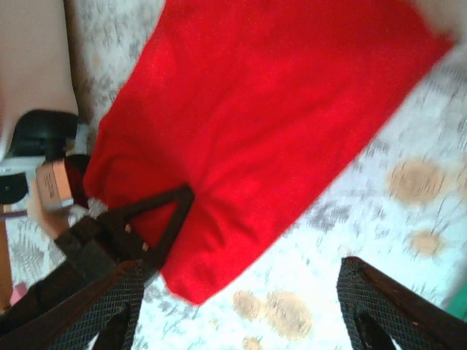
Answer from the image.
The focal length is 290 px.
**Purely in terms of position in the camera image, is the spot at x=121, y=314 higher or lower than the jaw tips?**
lower

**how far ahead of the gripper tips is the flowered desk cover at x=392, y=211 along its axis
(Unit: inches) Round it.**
3 inches

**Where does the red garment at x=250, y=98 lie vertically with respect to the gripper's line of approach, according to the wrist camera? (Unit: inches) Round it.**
up by 1 inch

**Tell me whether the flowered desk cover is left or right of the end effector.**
right

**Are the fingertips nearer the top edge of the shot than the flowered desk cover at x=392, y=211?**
no

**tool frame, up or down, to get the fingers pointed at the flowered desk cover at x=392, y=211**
down

